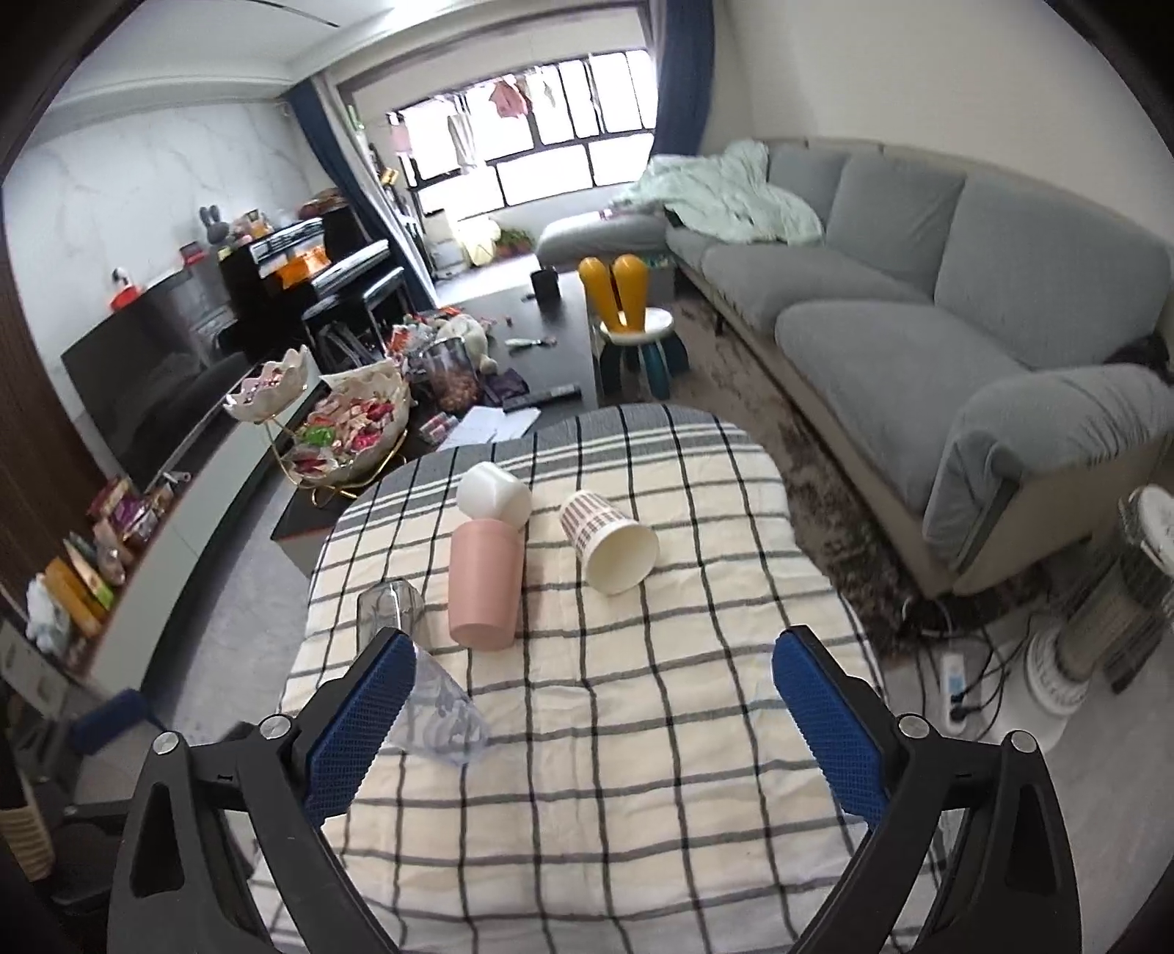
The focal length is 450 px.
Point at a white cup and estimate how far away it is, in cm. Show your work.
Location: (491, 492)
Edge pixels: (459, 485), (531, 502)
Size in pixels = sqrt((531 - 459)**2 + (502 - 485)**2) = 74 px
Actual size ~ 8.2 cm
Distance from the camera = focal length * actual size / size in pixels = 450 * 8.2 / 74 = 49.9 cm
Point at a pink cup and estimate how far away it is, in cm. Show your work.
Location: (486, 548)
Edge pixels: (480, 649), (489, 519)
Size in pixels = sqrt((489 - 480)**2 + (649 - 519)**2) = 130 px
Actual size ~ 12.0 cm
Distance from the camera = focal length * actual size / size in pixels = 450 * 12.0 / 130 = 41.5 cm
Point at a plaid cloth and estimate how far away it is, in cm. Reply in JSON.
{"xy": [646, 800], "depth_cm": 27.6}
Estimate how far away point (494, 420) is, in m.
0.848
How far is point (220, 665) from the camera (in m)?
1.031
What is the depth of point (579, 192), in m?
3.811
